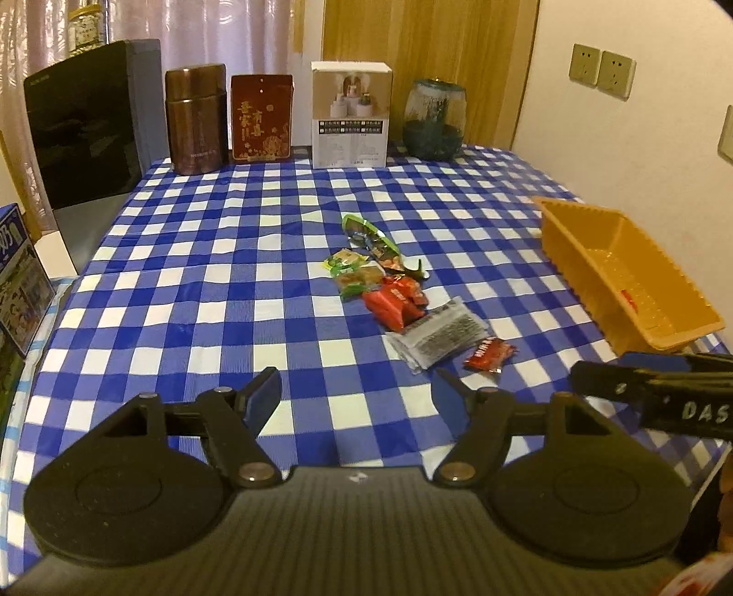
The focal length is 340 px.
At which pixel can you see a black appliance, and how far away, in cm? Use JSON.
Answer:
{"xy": [87, 124], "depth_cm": 53.8}

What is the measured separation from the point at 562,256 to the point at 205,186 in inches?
20.95

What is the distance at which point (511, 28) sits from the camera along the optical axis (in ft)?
1.844

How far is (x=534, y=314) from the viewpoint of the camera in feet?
1.078

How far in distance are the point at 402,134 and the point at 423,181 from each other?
19.9 cm

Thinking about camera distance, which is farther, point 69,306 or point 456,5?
point 456,5

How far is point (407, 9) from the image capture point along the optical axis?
20.22 inches

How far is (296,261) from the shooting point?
1.213 ft

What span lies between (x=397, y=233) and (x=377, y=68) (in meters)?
0.299

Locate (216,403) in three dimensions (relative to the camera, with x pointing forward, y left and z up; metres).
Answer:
(0.089, 0.040, -0.033)

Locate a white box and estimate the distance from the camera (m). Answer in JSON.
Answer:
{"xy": [352, 114], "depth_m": 0.523}

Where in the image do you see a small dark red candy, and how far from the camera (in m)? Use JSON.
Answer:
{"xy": [489, 355], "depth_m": 0.270}

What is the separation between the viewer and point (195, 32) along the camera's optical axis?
1003 millimetres

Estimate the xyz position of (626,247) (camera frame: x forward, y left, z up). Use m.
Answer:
(0.413, -0.426, 0.067)

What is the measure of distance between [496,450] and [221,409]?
72 millimetres

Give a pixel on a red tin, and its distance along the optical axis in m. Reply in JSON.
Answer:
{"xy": [261, 118], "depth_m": 0.524}

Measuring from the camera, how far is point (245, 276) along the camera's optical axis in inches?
13.51

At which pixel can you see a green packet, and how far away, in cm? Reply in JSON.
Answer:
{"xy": [369, 238], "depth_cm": 37.8}

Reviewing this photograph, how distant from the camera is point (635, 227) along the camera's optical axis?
1.297 feet

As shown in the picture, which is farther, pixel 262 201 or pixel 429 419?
pixel 262 201

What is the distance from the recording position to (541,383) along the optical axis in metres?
0.260

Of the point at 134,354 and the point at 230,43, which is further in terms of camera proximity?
the point at 230,43

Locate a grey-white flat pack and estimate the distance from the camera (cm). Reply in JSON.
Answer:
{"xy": [440, 337], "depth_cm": 27.6}
